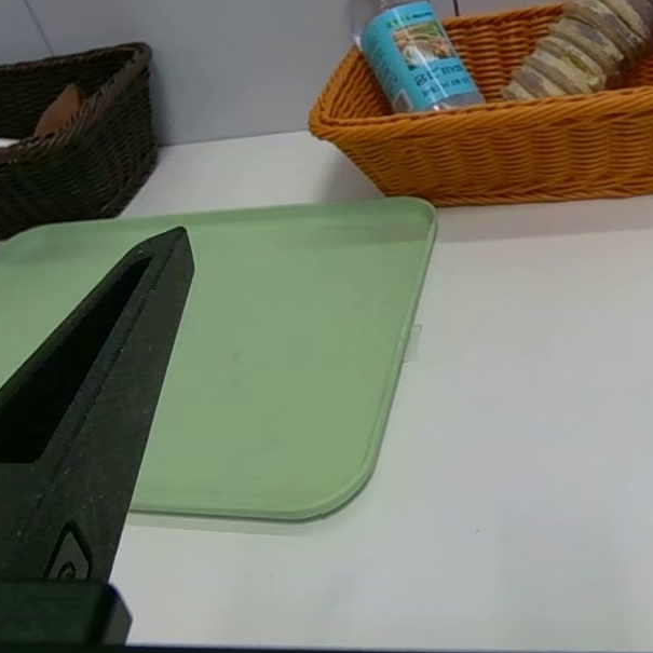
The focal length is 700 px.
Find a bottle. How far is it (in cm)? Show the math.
Location: (403, 41)
Edges: (363, 55), (436, 16)
Apparent size = √((436 − 363)² + (55 − 16)²) = 83 px
True size ≈ 6.1 cm
Distance from the camera = focal length × true size ÷ apparent size = 700 × 6.1 ÷ 83 = 51.4 cm
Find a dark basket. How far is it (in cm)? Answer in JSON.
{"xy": [67, 176], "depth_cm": 56.0}
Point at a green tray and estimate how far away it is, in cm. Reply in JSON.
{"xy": [273, 408], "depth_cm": 38.6}
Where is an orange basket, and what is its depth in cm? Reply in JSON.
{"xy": [623, 141], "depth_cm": 43.4}
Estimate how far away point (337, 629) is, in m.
0.278
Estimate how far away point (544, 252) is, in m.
0.459
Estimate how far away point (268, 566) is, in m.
0.309
